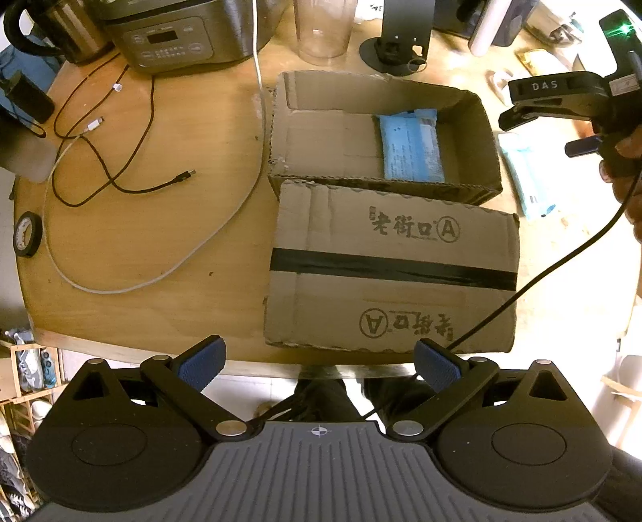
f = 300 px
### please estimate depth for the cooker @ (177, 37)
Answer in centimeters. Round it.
23cm.

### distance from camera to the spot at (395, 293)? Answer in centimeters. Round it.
23cm.

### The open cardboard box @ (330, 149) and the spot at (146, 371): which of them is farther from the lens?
The open cardboard box @ (330, 149).

